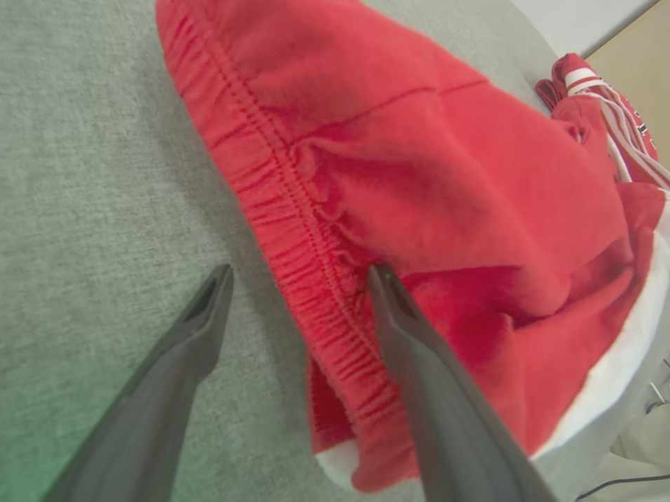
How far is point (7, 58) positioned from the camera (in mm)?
91

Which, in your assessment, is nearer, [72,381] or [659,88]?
[72,381]

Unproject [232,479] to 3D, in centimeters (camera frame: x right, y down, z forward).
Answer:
(-2.9, 6.5, 8.9)

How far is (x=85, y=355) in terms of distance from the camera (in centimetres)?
7.8

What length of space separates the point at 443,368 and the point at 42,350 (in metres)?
0.094

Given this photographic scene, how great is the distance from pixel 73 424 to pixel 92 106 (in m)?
0.095

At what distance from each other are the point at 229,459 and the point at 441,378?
65mm

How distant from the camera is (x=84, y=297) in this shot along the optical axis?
0.267 ft

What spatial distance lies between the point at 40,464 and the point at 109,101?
0.351 feet

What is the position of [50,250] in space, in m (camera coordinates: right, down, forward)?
(-0.075, 0.000, 0.080)

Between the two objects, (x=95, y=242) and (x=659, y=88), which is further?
(x=659, y=88)

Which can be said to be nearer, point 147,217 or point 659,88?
point 147,217

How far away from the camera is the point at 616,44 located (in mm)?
1089

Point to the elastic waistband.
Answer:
(298, 230)

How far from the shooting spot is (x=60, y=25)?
4.14 inches

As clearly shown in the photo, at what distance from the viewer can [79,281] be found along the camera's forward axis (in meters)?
0.082

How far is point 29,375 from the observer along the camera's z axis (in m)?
0.070

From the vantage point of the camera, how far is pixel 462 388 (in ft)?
0.222
